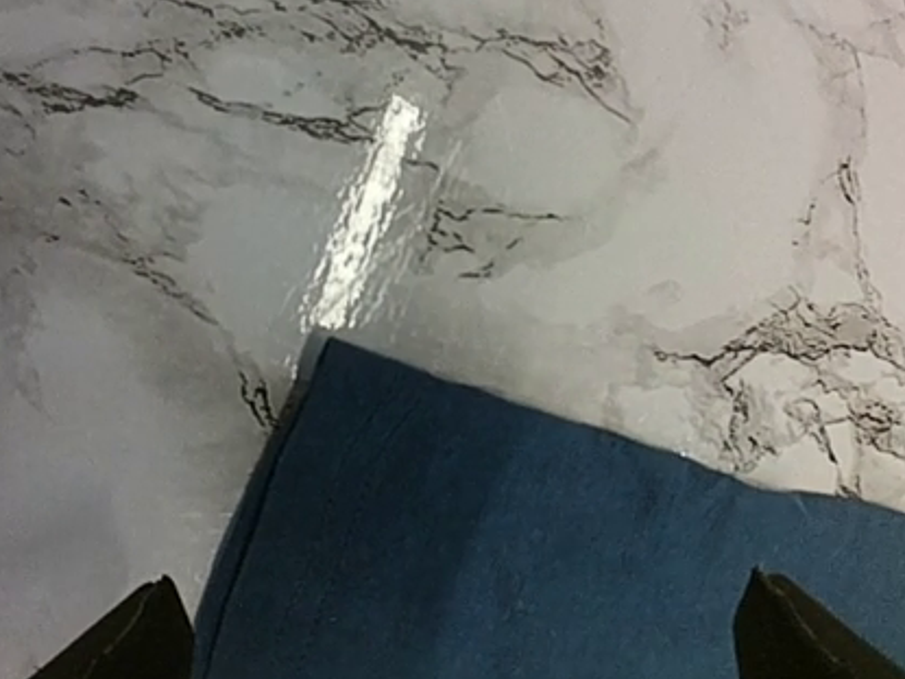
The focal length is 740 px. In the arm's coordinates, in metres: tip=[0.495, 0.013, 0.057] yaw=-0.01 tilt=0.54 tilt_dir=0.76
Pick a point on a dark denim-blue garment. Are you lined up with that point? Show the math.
Dark denim-blue garment: at (459, 570)
Where the gripper would land: (364, 502)
Error right in the picture ≈ 0.019 m
Error up in the picture ≈ -0.021 m
Picture right, in the arm's axes = (cos(yaw), sin(yaw)) = (cos(-0.01), sin(-0.01)) = (1.000, -0.010)
Picture up, in the arm's axes = (-sin(yaw), cos(yaw)) = (0.010, 1.000)
Move = error right × picture right + error up × picture up = 0.019 × (1.000, -0.010) + (-0.021) × (0.010, 1.000) = (0.019, -0.021) m
Goal = tip + move = (0.495, 0.013) + (0.019, -0.021) = (0.514, -0.008) m
Distance to move = √(0.019² + (-0.021)²) = 0.028 m
Lined up (within 0.02 m)? 0.028 ≥ 0.02, so no
